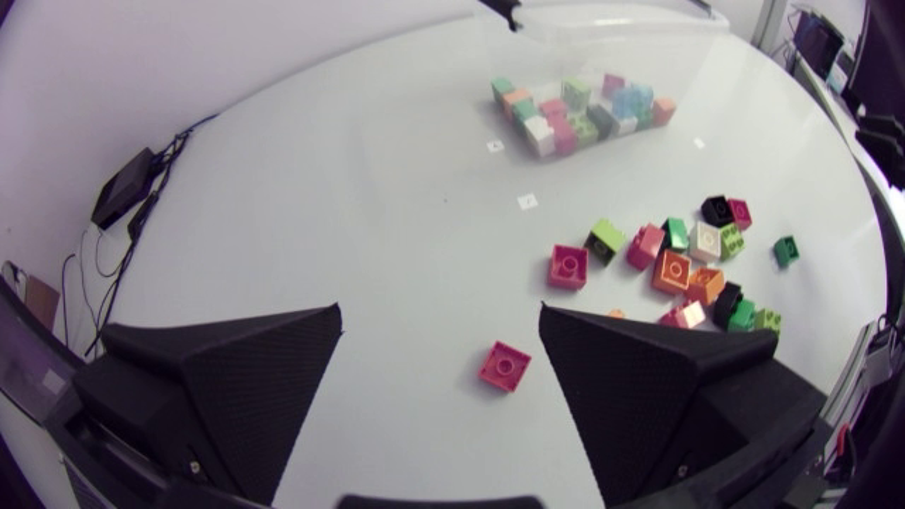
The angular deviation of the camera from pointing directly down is 26°.
